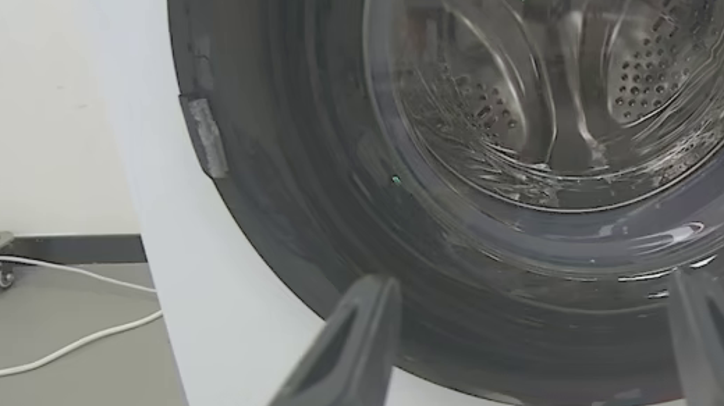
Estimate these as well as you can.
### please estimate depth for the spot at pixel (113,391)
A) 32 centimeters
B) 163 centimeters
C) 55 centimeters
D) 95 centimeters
D

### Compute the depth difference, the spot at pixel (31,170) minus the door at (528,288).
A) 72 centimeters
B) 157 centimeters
A

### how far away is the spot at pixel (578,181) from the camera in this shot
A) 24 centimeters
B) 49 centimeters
B

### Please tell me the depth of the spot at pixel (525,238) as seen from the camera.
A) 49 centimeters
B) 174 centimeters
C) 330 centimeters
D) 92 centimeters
A

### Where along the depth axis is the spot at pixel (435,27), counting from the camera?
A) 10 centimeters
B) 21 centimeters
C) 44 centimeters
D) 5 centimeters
C

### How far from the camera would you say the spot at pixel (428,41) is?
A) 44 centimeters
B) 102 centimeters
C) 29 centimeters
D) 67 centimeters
A

